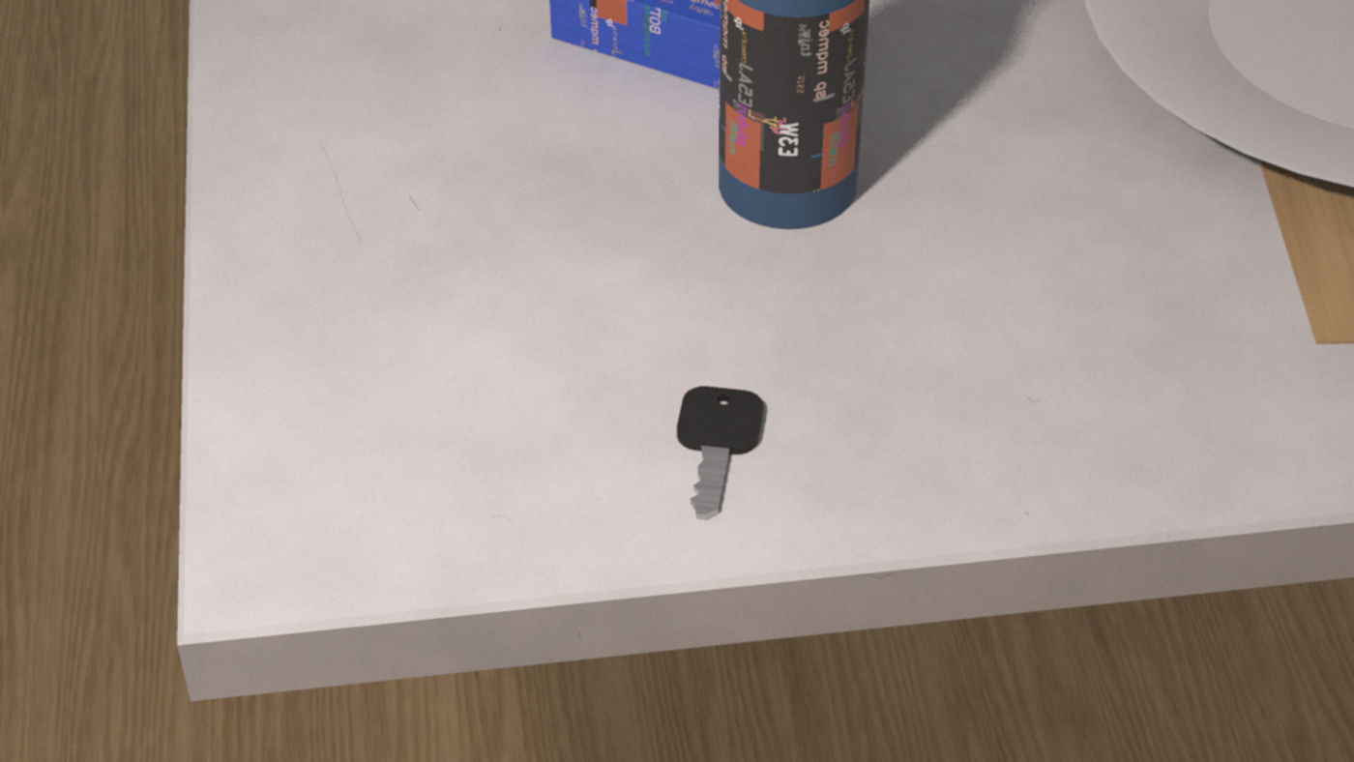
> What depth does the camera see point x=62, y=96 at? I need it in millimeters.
roughly 2187 mm
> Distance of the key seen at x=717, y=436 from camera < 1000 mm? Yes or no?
yes
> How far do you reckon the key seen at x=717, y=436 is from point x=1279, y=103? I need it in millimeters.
roughly 244 mm
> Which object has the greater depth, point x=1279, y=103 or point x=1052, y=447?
point x=1279, y=103
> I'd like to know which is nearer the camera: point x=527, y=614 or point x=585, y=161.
point x=527, y=614
